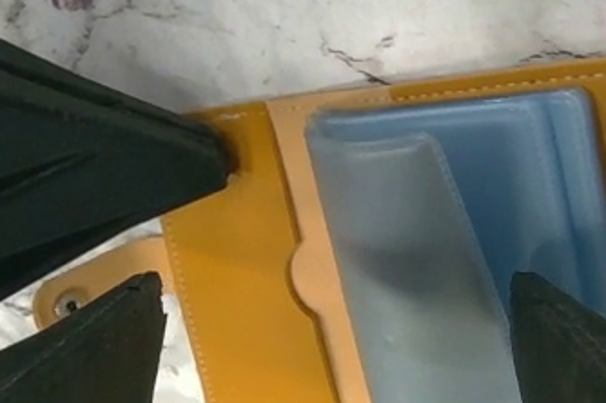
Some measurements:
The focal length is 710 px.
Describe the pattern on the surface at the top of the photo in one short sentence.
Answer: It is white with dark, marble-like veins.
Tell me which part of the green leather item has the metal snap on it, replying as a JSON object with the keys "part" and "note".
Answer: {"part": "the tab sticking out at the lower left", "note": "The leather-like item is yellow-orange and tan, not green."}
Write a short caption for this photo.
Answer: Gripper over an open mustard-yellow wallet
For this image, determine the depth of the wallet @ 238,302. Measure in centimetres.
Answer: 22.0 cm
